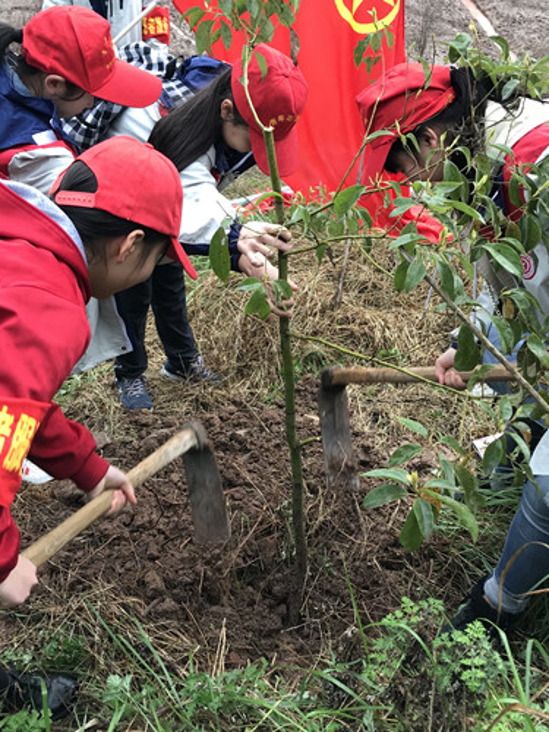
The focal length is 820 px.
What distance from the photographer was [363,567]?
2431 mm

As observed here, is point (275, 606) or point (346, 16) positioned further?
point (346, 16)

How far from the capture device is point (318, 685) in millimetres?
2053

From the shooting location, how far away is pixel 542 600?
2.30m

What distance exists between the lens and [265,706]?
1.90 metres

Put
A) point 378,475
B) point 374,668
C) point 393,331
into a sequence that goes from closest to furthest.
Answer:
point 378,475
point 374,668
point 393,331

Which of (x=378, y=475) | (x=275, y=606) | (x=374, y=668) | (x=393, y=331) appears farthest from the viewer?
(x=393, y=331)

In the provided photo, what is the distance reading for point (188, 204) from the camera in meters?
2.60

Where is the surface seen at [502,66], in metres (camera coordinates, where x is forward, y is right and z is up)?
(1.49, 0.42, 0.55)

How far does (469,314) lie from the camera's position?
159cm

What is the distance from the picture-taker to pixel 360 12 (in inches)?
155

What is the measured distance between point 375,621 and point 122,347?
110cm

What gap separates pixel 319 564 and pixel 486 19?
585 cm

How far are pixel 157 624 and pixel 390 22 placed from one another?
3.01 meters

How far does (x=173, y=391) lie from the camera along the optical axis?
3296 mm

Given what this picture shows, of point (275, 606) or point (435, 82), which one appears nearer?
point (435, 82)

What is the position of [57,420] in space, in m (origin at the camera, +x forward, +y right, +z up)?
(1.67, -0.44, -0.11)

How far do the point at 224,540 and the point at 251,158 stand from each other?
133cm

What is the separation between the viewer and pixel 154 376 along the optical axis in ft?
11.2

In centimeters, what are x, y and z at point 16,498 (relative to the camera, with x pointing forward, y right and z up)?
(266, -83, -43)

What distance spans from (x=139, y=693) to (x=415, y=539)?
1000 millimetres

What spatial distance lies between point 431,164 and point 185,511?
52.3 inches

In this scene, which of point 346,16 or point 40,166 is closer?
point 40,166
